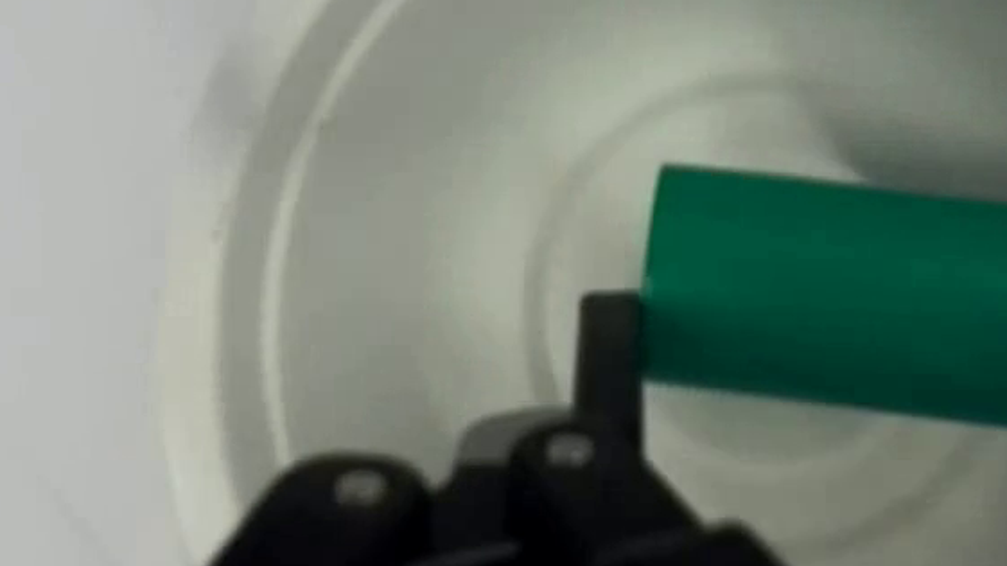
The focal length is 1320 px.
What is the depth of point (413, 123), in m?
0.191
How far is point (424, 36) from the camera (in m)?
0.181
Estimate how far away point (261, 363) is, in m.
0.176
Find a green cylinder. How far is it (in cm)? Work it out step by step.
Location: (835, 293)
Opposite edges: (881, 409), (906, 195)
Span in the image = √((906 - 881)² + (409 - 195)²) = 215 px
True span ≈ 2.7 cm
Depth = focal length · true span / span in the image = 1320 · 2.7 / 215 = 16.6 cm
